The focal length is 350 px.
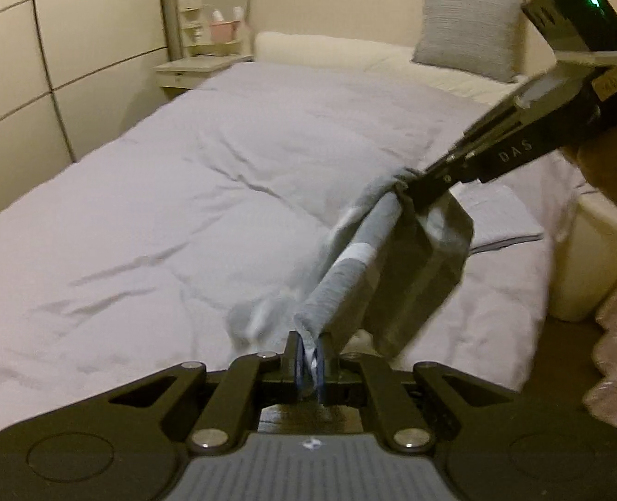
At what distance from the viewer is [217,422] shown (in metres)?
0.07

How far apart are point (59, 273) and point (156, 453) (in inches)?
27.54

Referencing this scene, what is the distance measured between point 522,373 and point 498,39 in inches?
52.49

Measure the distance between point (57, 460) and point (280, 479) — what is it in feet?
0.15

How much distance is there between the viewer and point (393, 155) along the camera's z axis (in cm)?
82.2

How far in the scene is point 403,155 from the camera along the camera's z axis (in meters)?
0.82

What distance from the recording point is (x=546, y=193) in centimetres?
72.4

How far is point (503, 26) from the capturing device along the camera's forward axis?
3.364ft

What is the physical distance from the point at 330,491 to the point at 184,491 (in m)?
0.03

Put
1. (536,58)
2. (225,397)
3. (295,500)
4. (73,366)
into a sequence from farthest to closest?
1. (536,58)
2. (73,366)
3. (225,397)
4. (295,500)

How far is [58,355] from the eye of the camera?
1.433 ft

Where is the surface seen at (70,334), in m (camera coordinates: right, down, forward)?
(-0.407, 0.139, 0.473)

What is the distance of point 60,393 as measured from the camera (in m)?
0.39

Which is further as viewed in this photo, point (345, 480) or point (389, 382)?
point (389, 382)

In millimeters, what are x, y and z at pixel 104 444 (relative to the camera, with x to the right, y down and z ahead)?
(-42, 39, 53)

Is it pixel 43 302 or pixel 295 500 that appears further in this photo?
pixel 43 302

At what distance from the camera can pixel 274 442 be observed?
6.1 centimetres

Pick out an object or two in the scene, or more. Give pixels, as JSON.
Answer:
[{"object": "grey garment", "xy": [355, 262]}, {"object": "bed", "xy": [179, 182]}]
